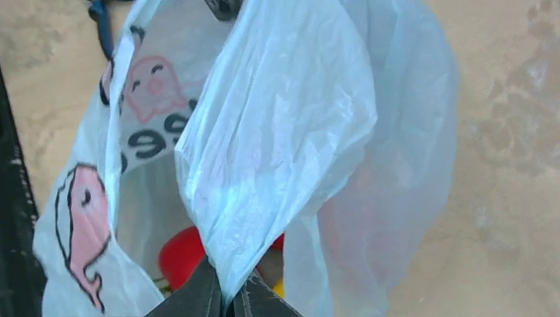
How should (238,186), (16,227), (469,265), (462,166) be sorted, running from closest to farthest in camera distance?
(238,186)
(469,265)
(462,166)
(16,227)

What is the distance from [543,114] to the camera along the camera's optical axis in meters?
0.37

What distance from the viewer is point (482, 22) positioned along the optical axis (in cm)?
41.1

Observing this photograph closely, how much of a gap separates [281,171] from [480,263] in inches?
10.63

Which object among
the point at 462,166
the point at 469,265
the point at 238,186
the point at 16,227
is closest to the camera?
the point at 238,186

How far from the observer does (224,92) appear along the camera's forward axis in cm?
12.9

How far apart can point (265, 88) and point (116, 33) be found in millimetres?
401

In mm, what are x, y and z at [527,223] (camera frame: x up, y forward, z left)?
(-50, 341, -186)

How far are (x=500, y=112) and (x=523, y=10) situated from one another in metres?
0.10

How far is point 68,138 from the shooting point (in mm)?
430

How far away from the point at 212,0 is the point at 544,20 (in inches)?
13.26

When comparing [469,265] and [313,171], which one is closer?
[313,171]

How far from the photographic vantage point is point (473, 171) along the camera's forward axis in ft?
1.19

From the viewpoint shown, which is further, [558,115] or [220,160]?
[558,115]

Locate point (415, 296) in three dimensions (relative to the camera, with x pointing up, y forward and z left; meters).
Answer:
(-0.106, 0.331, -0.102)

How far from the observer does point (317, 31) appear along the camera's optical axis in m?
0.14

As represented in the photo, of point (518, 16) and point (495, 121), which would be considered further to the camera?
point (518, 16)

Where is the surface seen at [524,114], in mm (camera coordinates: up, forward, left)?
(35, 373, -198)

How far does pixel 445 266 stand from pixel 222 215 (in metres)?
0.27

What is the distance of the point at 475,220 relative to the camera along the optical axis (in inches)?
13.66

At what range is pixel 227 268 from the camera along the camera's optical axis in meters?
0.11

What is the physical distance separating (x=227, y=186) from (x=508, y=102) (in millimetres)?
332

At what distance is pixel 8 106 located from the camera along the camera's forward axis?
0.46m
